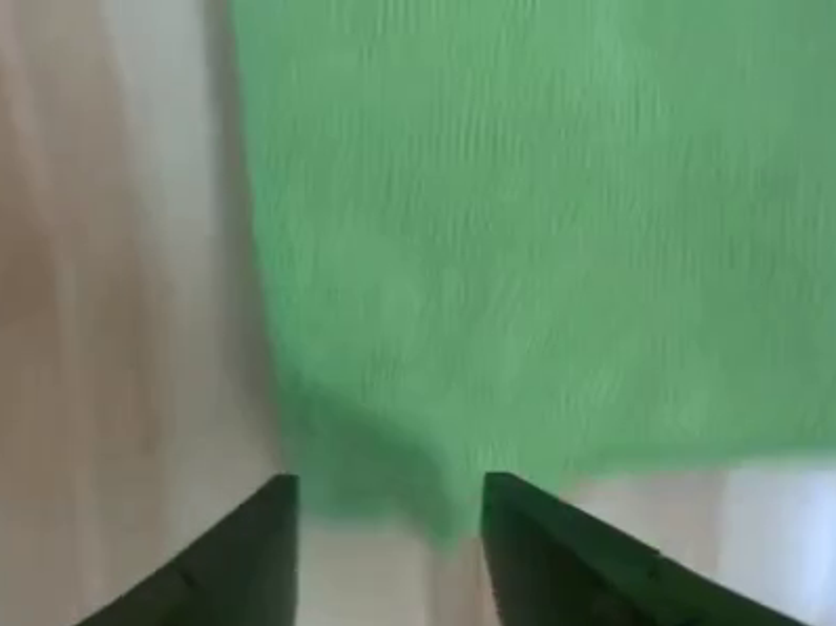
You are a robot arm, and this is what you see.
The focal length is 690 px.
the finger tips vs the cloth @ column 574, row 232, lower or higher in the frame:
Lower.
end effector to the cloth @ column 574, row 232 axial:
4.1 centimetres.
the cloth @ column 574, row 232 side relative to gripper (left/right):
Right.
